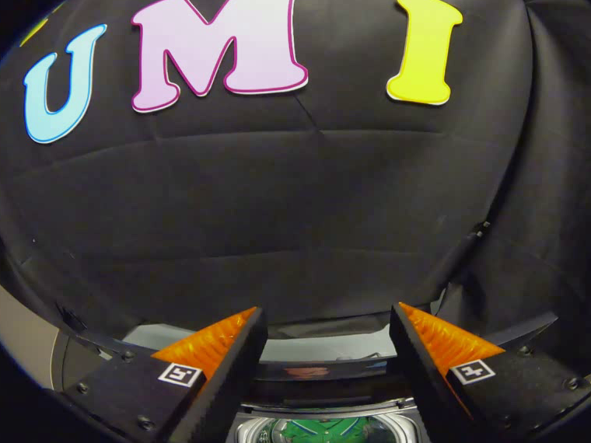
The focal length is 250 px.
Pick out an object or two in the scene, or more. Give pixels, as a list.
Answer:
- round drum (250,440)
- pale grey panel (13,331)
- washing machine (324,389)

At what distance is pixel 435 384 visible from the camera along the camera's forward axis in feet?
0.205

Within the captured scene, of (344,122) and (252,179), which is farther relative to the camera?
(252,179)

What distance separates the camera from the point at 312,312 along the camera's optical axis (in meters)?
0.785

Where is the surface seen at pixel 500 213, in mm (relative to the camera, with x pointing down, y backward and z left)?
(-21, -538, -562)

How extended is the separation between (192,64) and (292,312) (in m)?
0.801

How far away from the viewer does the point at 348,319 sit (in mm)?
838

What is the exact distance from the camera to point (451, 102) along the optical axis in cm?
38.9

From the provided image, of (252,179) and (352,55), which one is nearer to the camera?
(352,55)

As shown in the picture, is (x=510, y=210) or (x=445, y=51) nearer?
(x=445, y=51)

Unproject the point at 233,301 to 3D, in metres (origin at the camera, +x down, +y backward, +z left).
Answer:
(0.278, -0.731, 0.194)

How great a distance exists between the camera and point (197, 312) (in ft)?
2.531

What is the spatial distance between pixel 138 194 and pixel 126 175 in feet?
0.195

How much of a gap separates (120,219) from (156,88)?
1.205 feet

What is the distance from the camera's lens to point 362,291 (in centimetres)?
73.0

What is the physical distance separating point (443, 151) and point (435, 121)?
0.270 feet

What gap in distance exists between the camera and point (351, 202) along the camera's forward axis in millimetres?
536

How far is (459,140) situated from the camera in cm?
44.1
